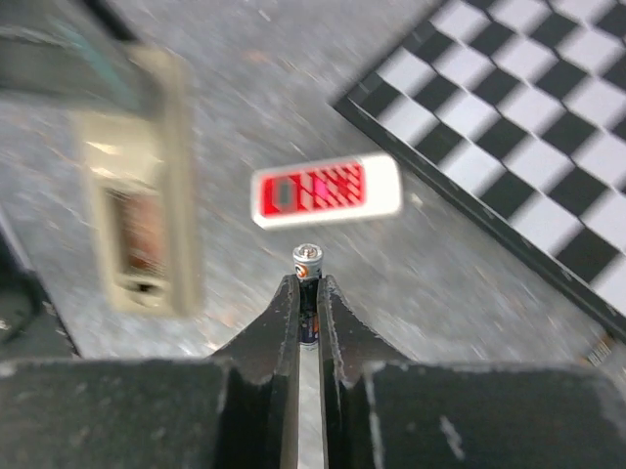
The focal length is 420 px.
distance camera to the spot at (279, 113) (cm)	43
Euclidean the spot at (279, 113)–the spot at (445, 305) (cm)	25
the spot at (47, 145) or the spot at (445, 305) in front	spot at (445, 305)
